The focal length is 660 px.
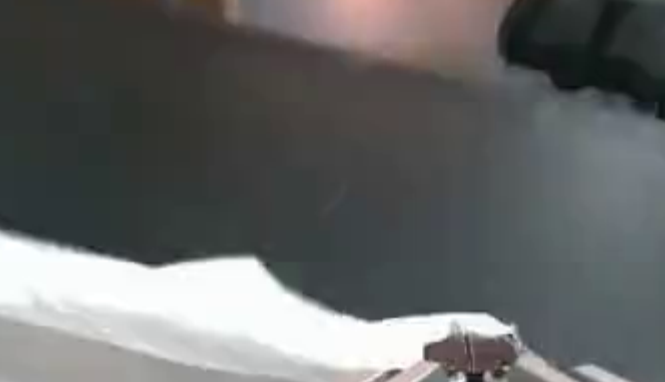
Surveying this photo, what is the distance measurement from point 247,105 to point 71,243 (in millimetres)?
180

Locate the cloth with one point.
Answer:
(391, 339)

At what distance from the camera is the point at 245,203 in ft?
1.377

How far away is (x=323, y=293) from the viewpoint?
358mm

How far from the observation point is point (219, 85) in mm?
543

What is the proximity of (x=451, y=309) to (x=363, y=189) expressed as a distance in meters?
0.116

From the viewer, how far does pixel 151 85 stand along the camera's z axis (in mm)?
538

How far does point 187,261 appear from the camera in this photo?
376 mm

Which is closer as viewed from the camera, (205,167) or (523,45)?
(205,167)

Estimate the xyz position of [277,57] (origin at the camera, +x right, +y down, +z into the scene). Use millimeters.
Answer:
(-46, -118, 588)

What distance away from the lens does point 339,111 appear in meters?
0.517

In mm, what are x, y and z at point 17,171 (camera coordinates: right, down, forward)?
(-193, -12, 441)

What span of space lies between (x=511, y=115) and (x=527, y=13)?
105.6 cm

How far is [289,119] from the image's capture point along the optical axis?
50.4cm

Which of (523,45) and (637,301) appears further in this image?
(523,45)

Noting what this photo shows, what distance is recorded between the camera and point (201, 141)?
1.561 feet

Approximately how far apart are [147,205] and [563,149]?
0.297m

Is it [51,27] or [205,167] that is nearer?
[205,167]
